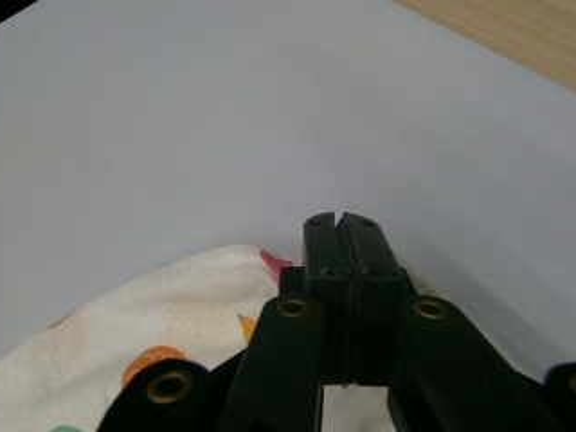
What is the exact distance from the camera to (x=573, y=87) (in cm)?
20.2

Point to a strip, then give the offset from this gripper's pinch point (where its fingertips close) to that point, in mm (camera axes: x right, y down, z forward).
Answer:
[566, 54], offset (144, -97, 101)

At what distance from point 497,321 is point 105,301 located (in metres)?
0.157

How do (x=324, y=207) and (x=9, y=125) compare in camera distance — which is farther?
(x=9, y=125)

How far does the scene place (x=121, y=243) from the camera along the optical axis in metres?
0.185

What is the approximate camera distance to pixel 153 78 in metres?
0.237

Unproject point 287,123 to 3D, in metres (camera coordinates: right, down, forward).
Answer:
(0.000, -0.047, 0.200)

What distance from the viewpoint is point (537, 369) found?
0.414 feet

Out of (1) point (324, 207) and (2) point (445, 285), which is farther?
(1) point (324, 207)

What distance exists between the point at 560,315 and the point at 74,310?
19.3 cm

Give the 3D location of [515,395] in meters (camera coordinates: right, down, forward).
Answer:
(0.030, 0.024, 0.050)

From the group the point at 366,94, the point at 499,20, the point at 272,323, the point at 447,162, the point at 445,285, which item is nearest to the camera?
the point at 272,323

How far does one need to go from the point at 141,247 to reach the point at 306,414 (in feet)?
0.492

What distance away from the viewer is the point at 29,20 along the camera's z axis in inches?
11.68

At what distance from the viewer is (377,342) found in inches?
3.08

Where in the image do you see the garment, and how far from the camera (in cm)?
(143, 342), 15.6 cm

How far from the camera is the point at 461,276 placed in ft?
0.480

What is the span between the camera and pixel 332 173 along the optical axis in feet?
0.590
